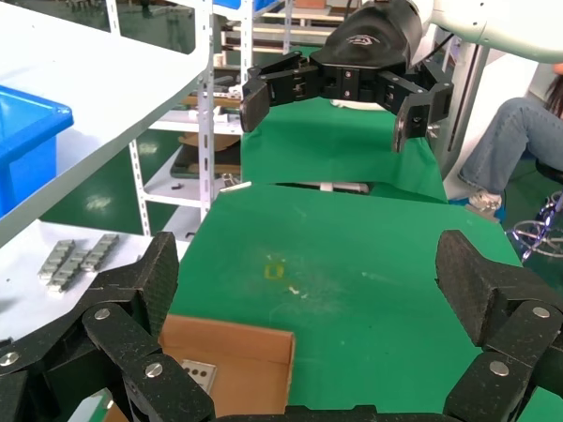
(1) Give me the direct distance from the box at [231, 348] to pixel [34, 188].
Solution: 318 millimetres
(2) Can you tell me which is farther away, pixel [429, 76] or the person at [555, 128]?
Solution: the person at [555, 128]
(3) Please estimate how far pixel [251, 216] lies from the person at [555, 128].
Solution: 1435 millimetres
(4) Estimate the camera's range to pixel [251, 100].
Solution: 280 millimetres
(5) In this image, which is closer: pixel [336, 76] or pixel [388, 336]?
Solution: pixel [336, 76]
(6) How far is the box at [231, 348] from me, looking through this camera?
Solution: 541 millimetres
